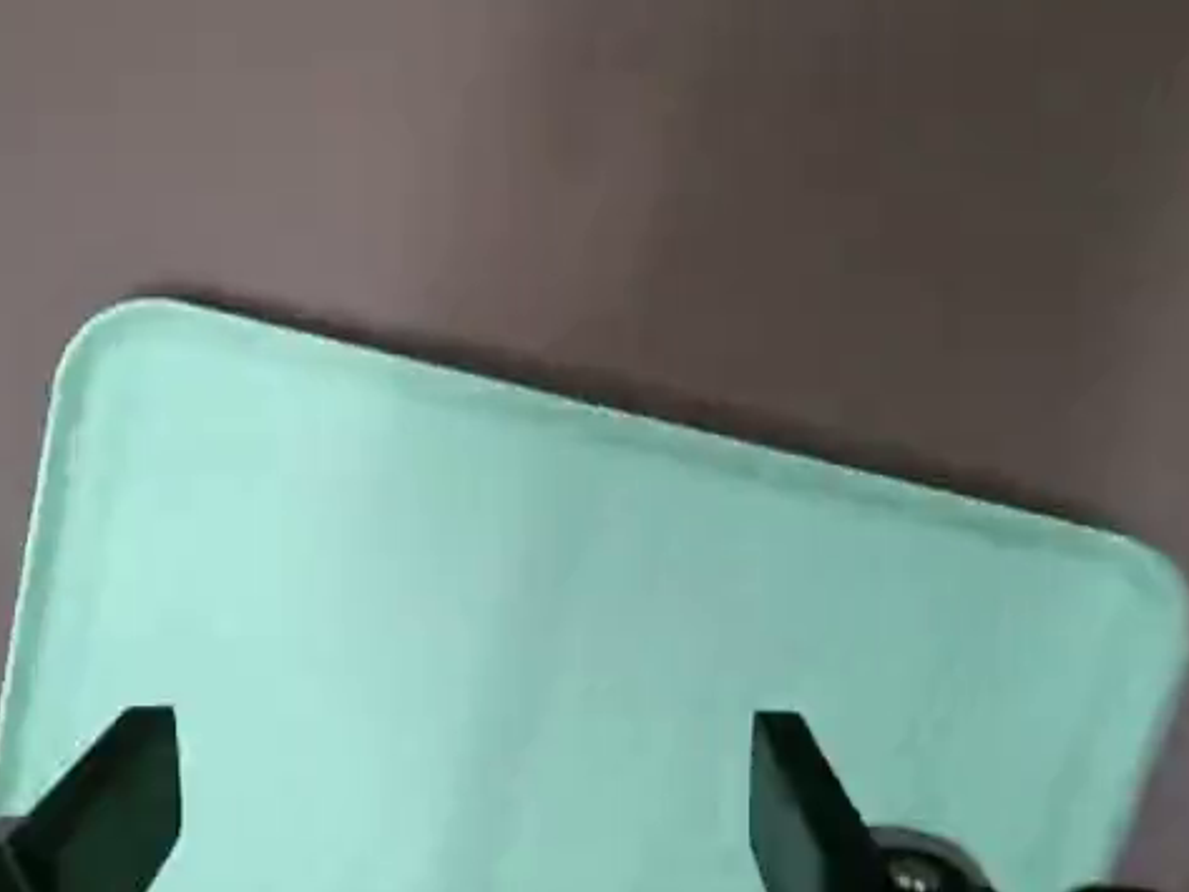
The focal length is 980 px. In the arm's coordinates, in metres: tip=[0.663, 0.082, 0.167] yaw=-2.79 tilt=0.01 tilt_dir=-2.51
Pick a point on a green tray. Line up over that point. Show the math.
Green tray: pixel (463, 626)
Where the gripper would land: (500, 502)
Offset right in the image: about -0.012 m
Offset up in the image: about -0.042 m
Image right, in the arm's axes = (cos(yaw), sin(yaw)) = (cos(-2.79), sin(-2.79)) = (-0.939, -0.344)
Image up, in the arm's axes = (-sin(yaw), cos(yaw)) = (0.344, -0.939)
Move = offset right * image right + offset up * image up = -0.012 * (-0.939, -0.344) + (-0.042) * (0.344, -0.939) = (-0.003, 0.044) m
Goal = tip + move = (0.663, 0.082) + (-0.003, 0.044) = (0.660, 0.126) m
Length of the move = sqrt((-0.003)^2 + 0.044^2) = 0.044 m
Already lined up (within 0.02 m)? 0.044 >= 0.02, so no
